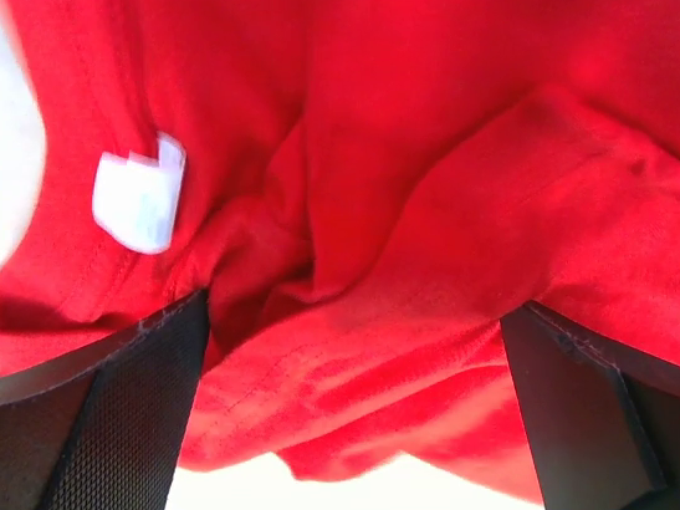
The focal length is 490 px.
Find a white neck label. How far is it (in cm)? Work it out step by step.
Location: (138, 197)
Endpoints: (95, 183), (178, 198)
Span in pixels = √((178 − 95)² + (198 − 183)²) = 84 px
True span ≈ 2.1 cm
Depth = focal length × true span / span in pixels = 490 × 2.1 / 84 = 12.2 cm
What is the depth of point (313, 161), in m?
0.118
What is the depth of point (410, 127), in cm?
11.5
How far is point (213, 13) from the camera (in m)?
0.105
